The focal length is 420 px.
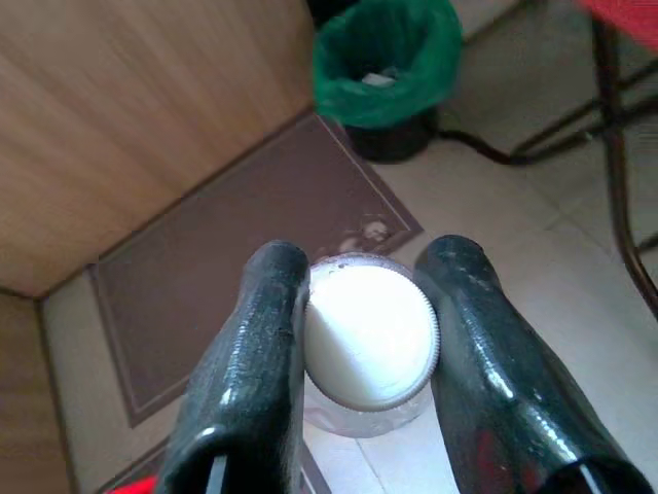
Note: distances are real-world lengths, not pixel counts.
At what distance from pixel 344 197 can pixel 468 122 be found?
33.9 centimetres

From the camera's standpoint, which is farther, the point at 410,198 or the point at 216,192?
the point at 216,192

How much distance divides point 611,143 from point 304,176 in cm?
63.5

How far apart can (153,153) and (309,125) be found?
0.39 meters

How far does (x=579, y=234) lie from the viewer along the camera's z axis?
2.677ft

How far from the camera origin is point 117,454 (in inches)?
34.73

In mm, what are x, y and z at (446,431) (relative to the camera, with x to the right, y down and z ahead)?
(22, 37, 80)

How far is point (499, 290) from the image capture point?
0.250ft

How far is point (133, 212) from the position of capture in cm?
103.9

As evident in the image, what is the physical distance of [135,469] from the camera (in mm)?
864

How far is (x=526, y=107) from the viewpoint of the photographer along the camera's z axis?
94.6 cm

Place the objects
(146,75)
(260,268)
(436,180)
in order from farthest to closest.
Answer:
(436,180) → (146,75) → (260,268)

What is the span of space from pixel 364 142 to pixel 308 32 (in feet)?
0.88

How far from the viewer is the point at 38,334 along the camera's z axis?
3.413 ft

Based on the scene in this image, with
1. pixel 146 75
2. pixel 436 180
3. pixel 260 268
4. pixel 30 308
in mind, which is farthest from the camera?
pixel 30 308

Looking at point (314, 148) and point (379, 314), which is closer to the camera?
point (379, 314)

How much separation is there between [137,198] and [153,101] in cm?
26.7

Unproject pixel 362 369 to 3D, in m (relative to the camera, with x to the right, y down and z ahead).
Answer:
(0.006, 0.025, 0.083)

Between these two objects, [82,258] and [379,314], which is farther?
[82,258]

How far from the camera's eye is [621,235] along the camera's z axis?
2.014 feet

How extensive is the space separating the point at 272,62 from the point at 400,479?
87.7 cm

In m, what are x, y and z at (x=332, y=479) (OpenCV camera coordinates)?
(0.001, 0.434, 0.758)

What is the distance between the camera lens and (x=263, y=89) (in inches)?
37.58
